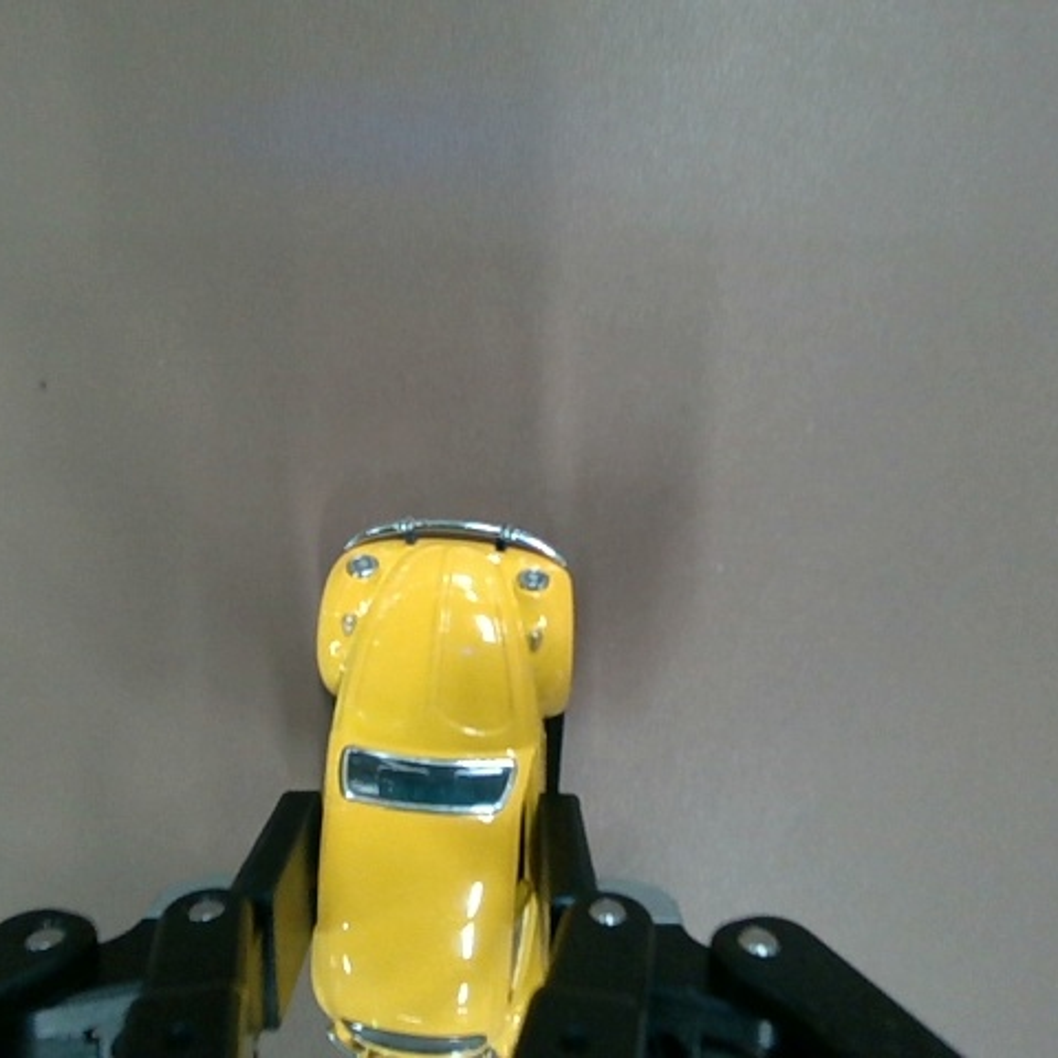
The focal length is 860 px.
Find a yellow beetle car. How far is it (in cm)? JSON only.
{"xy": [437, 794], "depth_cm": 13.9}
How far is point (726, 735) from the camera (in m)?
0.175
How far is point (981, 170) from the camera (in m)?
0.158
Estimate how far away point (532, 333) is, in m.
0.166
